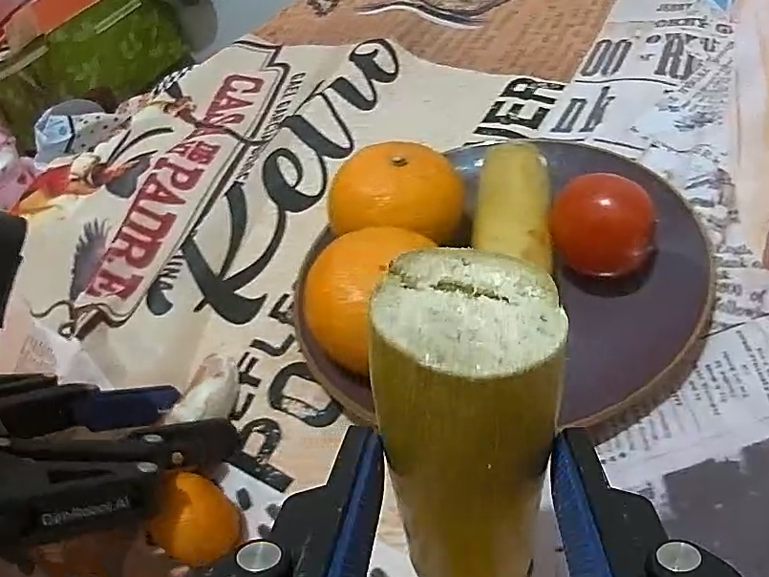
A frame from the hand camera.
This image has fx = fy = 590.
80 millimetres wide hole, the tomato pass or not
yep
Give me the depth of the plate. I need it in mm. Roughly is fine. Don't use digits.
two hundred forty millimetres
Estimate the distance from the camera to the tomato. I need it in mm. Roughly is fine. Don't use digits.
two hundred forty-four millimetres
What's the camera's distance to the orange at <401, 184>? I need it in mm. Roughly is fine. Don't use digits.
two hundred sixty-two millimetres
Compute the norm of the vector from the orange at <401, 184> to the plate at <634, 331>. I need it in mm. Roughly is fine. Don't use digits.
one hundred twenty millimetres
